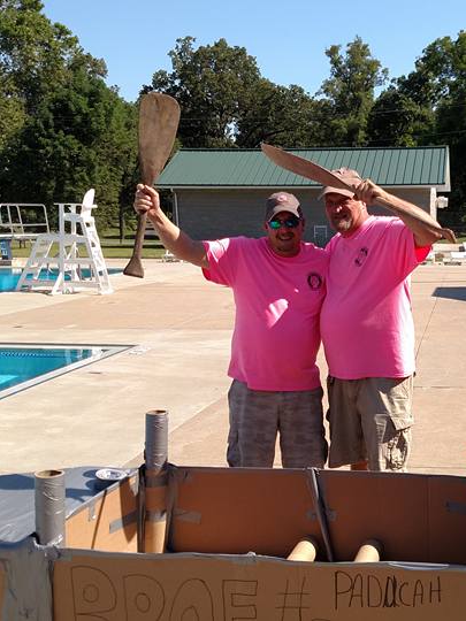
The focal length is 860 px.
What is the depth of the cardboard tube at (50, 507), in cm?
234.6
